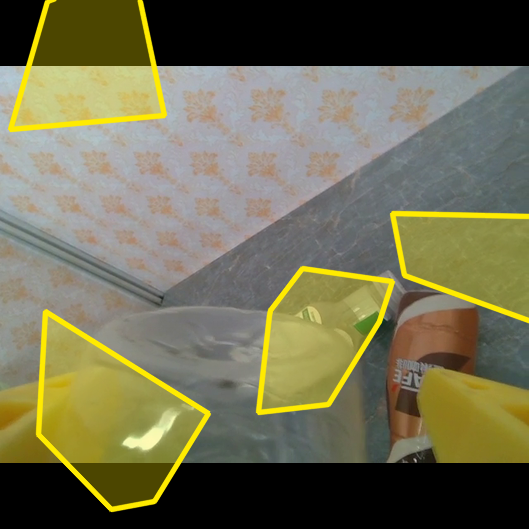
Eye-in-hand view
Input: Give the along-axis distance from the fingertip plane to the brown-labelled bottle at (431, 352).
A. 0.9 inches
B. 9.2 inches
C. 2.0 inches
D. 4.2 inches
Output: D
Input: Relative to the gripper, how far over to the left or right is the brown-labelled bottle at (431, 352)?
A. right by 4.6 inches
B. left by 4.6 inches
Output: A
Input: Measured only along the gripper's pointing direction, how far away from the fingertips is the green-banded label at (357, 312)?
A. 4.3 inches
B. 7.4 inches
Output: B
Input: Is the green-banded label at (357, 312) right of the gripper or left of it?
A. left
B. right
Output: B
